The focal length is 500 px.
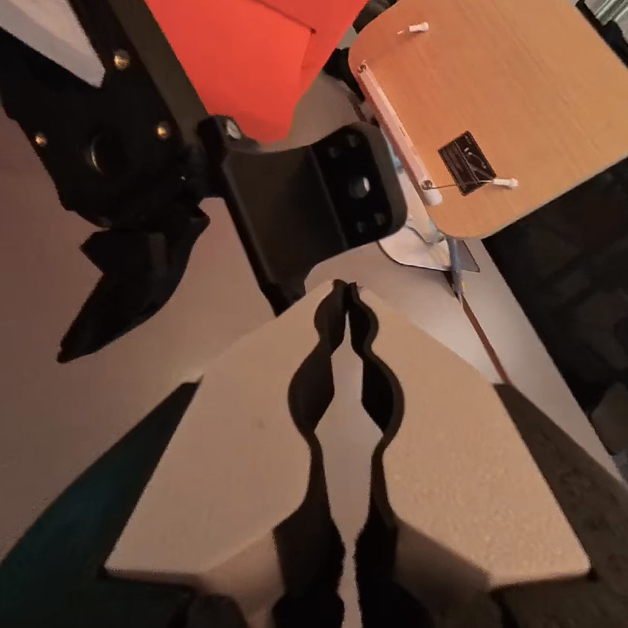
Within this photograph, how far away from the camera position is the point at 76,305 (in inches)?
14.19

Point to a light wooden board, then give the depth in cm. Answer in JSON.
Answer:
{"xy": [500, 67], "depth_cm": 56.2}

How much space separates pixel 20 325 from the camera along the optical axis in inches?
13.05

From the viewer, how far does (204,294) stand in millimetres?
434

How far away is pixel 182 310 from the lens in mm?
410

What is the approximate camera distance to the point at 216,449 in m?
0.082

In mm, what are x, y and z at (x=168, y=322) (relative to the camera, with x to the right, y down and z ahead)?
(-109, 8, 395)

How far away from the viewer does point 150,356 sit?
368mm

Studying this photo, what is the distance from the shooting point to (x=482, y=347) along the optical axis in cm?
65.5

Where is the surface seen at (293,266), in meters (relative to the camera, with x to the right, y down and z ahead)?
(-0.005, -0.013, 0.143)

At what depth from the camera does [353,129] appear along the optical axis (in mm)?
142

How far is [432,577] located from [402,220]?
103mm
